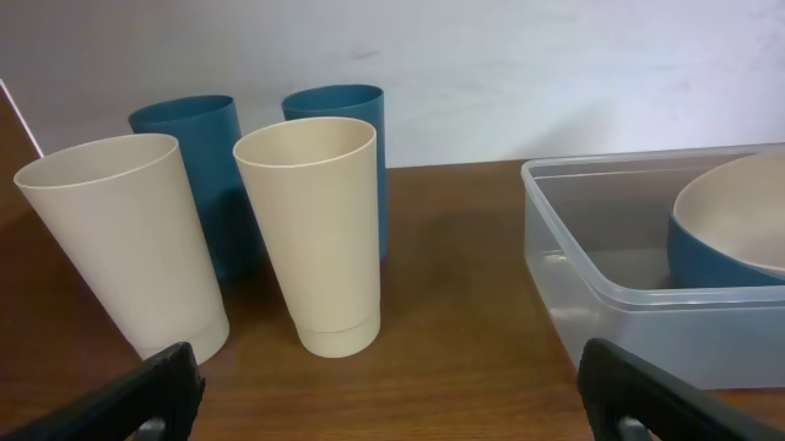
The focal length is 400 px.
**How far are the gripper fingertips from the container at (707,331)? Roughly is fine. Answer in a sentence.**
That's about 22cm.

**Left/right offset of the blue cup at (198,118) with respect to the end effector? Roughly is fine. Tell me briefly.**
About 16cm left.

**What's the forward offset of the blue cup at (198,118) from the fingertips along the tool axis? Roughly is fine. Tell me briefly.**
26cm more.

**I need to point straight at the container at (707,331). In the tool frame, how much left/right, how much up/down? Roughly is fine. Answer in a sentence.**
Move the gripper 18cm right and 8cm down.

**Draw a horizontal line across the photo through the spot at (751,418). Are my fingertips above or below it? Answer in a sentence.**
In the photo, the fingertips are above the spot at (751,418).

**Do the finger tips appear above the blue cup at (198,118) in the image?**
No.

